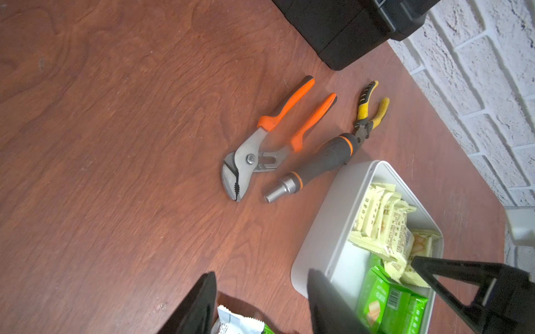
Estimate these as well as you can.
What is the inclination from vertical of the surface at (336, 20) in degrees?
Approx. 4°
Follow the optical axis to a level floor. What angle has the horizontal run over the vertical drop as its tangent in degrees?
Approx. 28°
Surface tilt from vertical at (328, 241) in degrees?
Approx. 1°
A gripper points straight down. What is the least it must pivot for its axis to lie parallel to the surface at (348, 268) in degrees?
Approx. 89°
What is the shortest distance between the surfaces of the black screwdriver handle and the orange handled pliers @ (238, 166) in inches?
Approx. 0.6 inches
